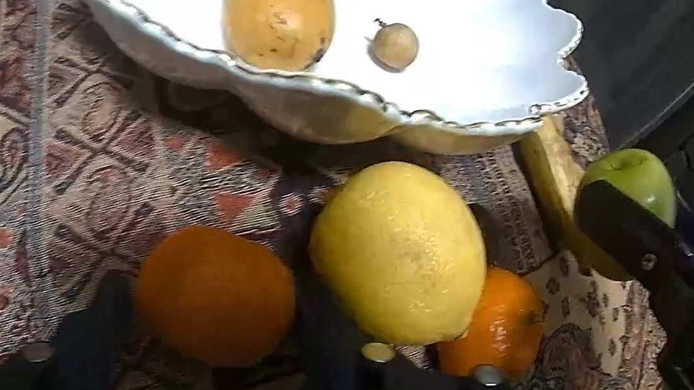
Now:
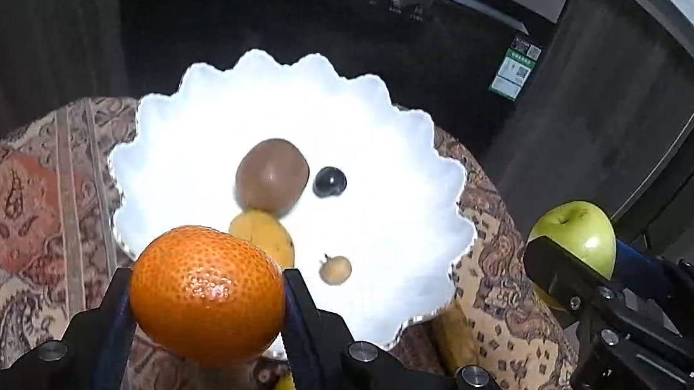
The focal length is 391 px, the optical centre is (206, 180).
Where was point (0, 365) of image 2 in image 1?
out of view
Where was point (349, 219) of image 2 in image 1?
[399, 1]
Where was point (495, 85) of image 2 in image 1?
out of view
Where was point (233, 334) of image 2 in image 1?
moved
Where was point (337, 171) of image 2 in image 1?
out of view
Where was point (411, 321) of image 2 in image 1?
[539, 109]
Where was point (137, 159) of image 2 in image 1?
out of view
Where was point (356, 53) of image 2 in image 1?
out of view
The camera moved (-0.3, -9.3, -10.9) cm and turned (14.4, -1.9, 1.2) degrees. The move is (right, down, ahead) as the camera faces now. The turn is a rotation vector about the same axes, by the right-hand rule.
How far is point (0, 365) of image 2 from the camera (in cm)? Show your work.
In image 1: out of view, so can't triangulate
Estimated depth ≈ 24.0 cm
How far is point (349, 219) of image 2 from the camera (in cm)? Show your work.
In image 1: (399, 1)
Lens distortion: too large to triangulate
Estimated depth ≈ 32.5 cm
